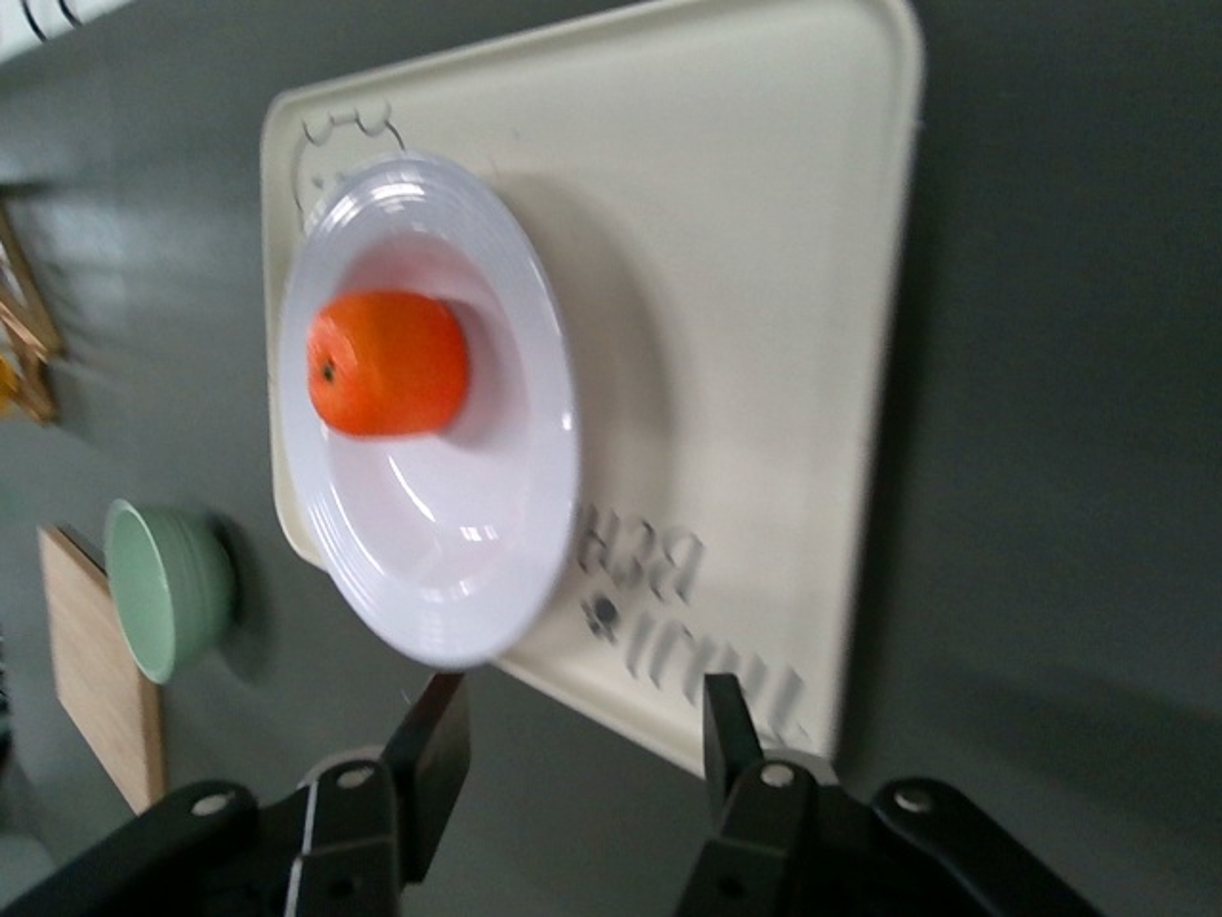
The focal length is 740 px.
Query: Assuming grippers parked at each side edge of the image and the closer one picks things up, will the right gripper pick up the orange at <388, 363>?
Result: no
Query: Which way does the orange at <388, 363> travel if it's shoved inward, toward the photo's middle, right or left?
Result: right
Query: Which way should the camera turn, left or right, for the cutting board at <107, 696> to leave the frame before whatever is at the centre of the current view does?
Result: right
